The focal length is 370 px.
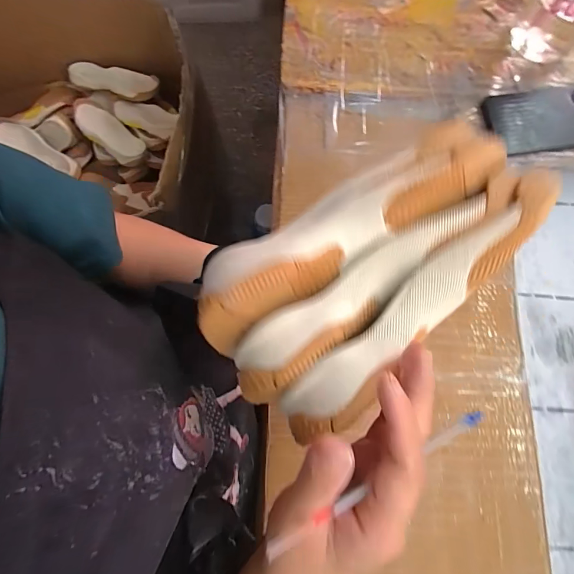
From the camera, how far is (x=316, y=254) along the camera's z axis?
216mm

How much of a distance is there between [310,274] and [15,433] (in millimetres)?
162

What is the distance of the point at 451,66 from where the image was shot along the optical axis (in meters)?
0.458

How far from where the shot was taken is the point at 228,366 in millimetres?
383

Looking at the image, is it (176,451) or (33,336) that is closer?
(33,336)

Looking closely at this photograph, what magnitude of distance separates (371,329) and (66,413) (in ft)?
0.532

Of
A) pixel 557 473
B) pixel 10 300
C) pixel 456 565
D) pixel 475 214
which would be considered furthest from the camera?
pixel 557 473

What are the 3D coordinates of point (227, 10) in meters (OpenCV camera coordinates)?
(-0.227, -1.057, 1.393)

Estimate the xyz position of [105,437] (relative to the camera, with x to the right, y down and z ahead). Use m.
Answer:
(-0.098, 0.081, 0.208)

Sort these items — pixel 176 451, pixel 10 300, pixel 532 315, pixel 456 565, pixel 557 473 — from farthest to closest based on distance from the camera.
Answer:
1. pixel 532 315
2. pixel 557 473
3. pixel 456 565
4. pixel 176 451
5. pixel 10 300

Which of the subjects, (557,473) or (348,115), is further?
(348,115)

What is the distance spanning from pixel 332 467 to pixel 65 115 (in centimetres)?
110.9

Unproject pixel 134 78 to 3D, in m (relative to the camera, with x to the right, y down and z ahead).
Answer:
(-0.380, -0.523, 0.929)

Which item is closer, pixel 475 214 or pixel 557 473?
pixel 475 214

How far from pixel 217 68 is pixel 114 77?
21.24 inches

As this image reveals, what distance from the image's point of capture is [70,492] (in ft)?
0.626

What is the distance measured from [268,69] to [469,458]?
1.446 m

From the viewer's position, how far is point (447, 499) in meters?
0.348

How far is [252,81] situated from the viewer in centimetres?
134.9

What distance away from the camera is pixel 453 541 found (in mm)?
339

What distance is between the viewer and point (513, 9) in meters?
0.476

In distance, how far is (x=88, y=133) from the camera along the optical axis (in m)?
0.907

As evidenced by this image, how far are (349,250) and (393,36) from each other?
16.33 inches
